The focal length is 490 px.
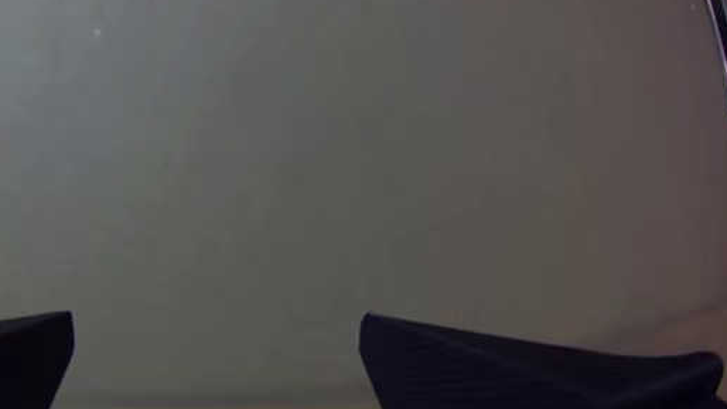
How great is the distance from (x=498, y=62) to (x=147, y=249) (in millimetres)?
535

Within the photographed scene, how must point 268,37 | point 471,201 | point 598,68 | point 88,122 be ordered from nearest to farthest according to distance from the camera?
point 88,122, point 268,37, point 471,201, point 598,68

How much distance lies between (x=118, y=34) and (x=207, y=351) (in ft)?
1.347

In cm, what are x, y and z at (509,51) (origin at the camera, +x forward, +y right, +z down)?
(67.3, 22.5, -21.5)

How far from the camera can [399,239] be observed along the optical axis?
24.37 inches

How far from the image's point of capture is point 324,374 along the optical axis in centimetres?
59.0

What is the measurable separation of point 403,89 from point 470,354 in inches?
22.72

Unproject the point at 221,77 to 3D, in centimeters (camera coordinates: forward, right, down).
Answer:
(56.1, -16.7, -15.5)

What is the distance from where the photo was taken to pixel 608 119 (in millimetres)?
724

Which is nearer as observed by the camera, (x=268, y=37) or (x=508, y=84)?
(x=268, y=37)

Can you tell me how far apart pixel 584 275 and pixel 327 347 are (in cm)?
41.4

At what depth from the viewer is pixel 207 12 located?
556mm

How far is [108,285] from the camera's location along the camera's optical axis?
1.703 feet

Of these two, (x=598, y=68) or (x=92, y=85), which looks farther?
(x=598, y=68)

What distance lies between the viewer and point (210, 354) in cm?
55.3

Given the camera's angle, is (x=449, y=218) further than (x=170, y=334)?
Yes

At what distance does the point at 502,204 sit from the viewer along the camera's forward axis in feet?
2.170

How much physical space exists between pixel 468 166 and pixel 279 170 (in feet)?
0.831

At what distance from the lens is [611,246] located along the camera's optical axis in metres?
0.720

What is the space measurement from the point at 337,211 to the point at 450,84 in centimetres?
23.2

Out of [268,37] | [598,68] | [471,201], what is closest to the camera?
[268,37]

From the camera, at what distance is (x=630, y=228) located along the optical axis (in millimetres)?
733

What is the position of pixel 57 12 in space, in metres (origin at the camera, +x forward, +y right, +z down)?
(0.497, -0.372, -0.252)
